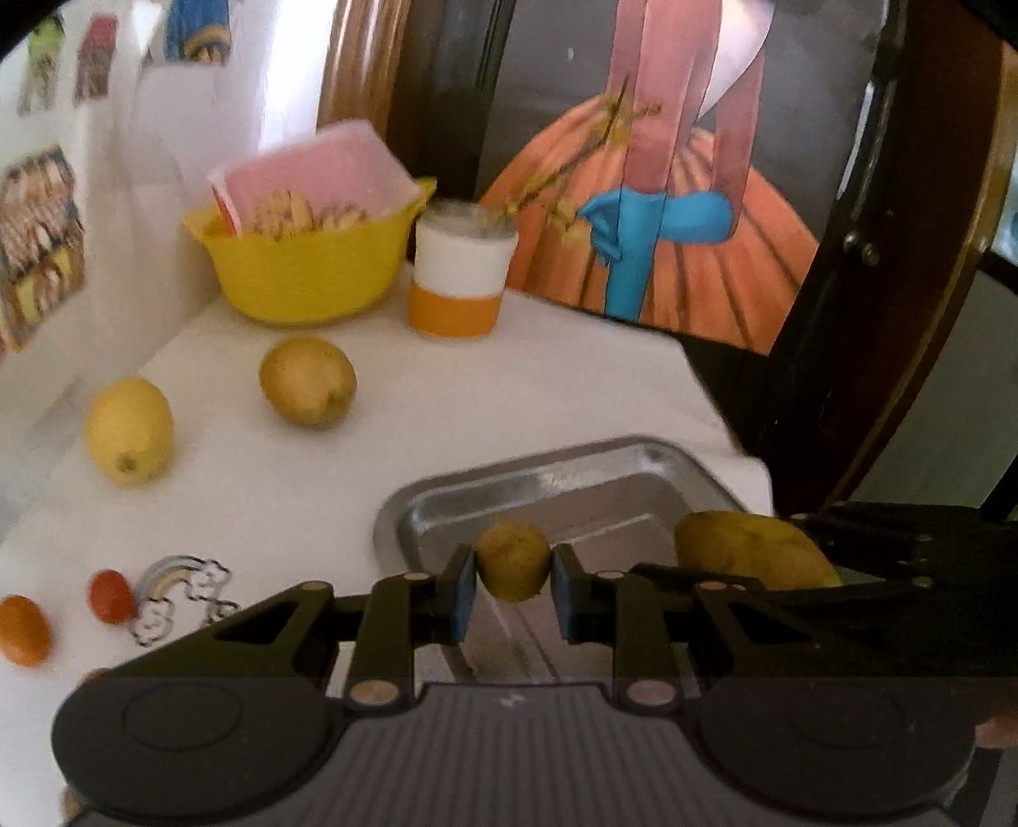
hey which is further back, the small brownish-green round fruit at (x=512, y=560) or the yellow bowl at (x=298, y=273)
The yellow bowl.
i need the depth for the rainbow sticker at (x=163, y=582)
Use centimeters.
Approximately 16.6 centimeters.
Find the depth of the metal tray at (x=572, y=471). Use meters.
Approximately 0.271 meters.
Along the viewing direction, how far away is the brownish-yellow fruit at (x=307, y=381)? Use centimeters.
Approximately 24.2 centimeters.
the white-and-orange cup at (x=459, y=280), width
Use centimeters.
Approximately 7.4 centimeters.
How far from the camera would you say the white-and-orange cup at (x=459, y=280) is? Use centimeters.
Approximately 34.8 centimeters.
